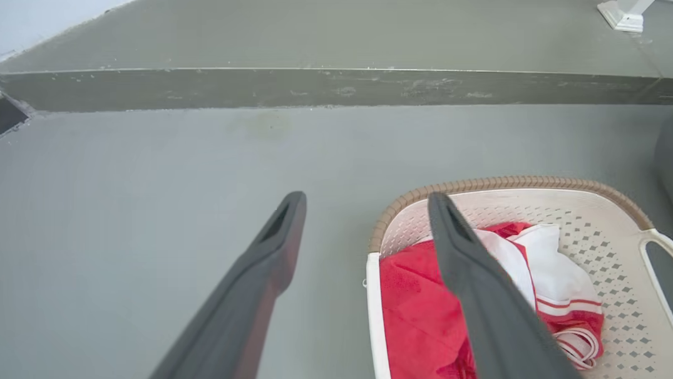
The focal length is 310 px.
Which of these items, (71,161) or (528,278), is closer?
(528,278)

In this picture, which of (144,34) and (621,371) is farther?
(144,34)

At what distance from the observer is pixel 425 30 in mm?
468

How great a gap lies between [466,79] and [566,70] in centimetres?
16.9

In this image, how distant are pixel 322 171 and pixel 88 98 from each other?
33.4cm

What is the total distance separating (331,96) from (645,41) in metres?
0.614

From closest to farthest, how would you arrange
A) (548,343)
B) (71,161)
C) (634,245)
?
1. (548,343)
2. (634,245)
3. (71,161)

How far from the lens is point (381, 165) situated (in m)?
0.440

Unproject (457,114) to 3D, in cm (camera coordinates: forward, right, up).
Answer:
(48.9, 19.9, 12.4)

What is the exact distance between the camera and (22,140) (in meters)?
0.424

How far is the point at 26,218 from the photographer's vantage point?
380 millimetres

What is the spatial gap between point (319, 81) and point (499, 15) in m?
0.351

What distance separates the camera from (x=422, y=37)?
1.510 feet

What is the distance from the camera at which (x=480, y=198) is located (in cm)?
29.4

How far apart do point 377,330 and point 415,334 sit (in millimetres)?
84

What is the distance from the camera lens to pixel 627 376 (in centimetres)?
27.2

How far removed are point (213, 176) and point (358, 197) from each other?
0.196 metres

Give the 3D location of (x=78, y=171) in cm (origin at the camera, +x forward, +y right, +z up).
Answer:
(40.9, -33.6, 2.3)

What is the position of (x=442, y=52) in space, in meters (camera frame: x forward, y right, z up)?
(0.448, 0.160, 0.206)

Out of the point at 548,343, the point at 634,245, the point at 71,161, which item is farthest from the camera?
the point at 71,161

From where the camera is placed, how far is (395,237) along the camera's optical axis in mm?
293

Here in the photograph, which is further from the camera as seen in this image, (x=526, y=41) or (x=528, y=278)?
(x=526, y=41)

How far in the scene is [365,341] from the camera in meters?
0.344
